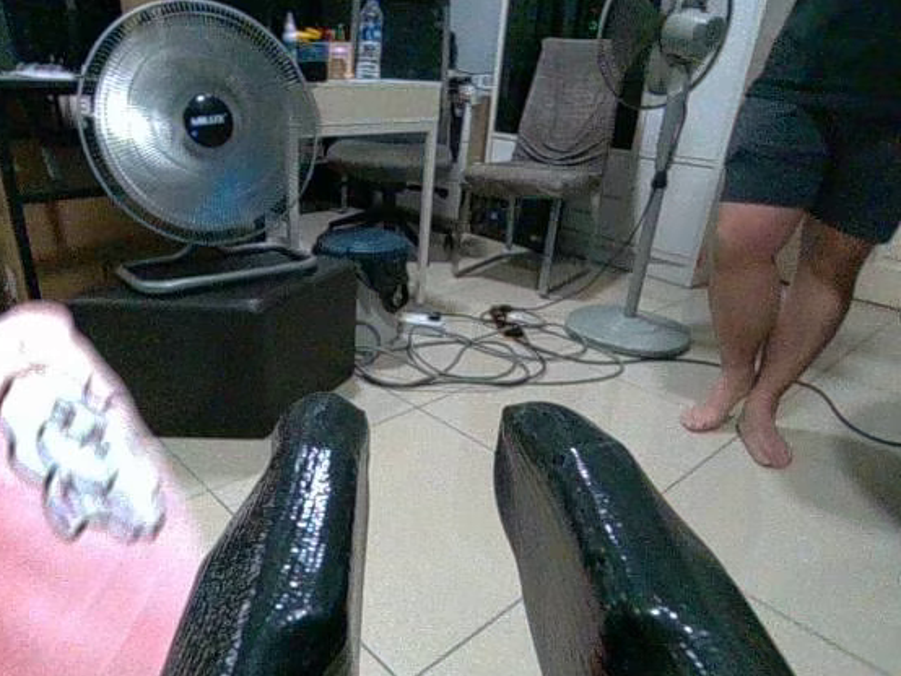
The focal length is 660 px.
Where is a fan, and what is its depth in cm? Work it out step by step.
Location: (199, 142)
Edge pixels: (90, 162), (317, 119)
Span in the image = sqrt((317 - 90)**2 + (162 - 119)**2) = 231 px
Actual span ~ 42.1 cm
Depth = focal length * actual span / span in the image = 660 * 42.1 / 231 = 120.3 cm
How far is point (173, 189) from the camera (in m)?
1.18
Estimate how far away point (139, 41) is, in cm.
113.9
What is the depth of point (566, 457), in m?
0.07
